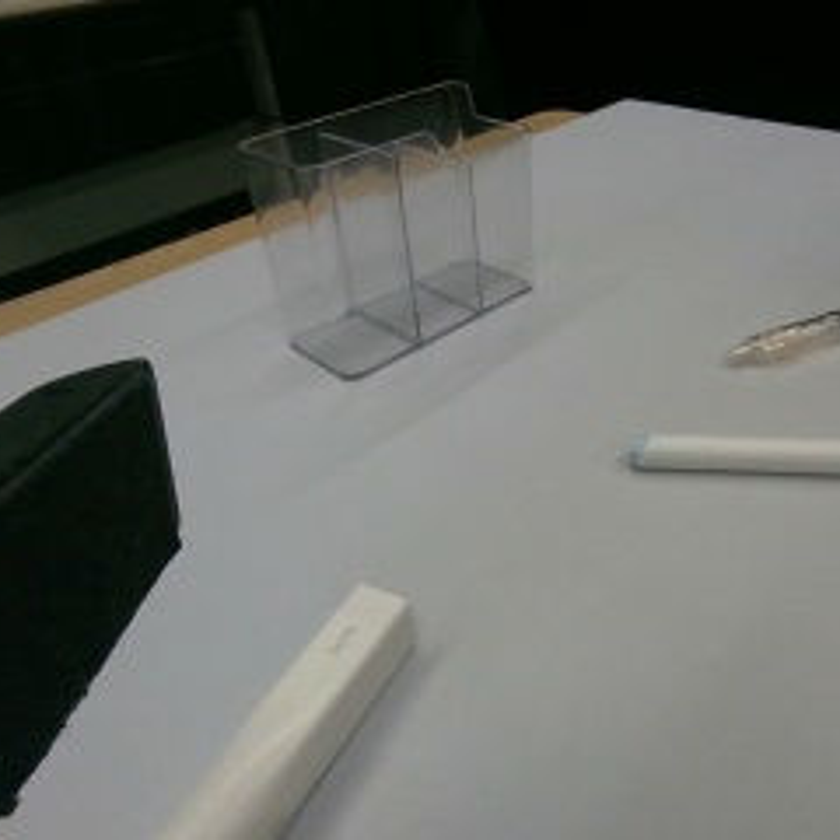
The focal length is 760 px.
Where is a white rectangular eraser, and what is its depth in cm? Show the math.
Position in the image: (292, 726)
Edges: (259, 702), (333, 760)
Size in pixels = √((333 − 259)² + (760 − 702)²) = 94 px
Physical size ≈ 2.5 cm
Distance from the camera = focal length × physical size ÷ size in pixels = 760 × 2.5 ÷ 94 = 20.2 cm
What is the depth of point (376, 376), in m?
0.362
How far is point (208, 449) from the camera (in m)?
0.324
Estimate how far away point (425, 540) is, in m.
0.270
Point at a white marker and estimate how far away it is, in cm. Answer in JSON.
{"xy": [778, 456], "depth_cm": 27.8}
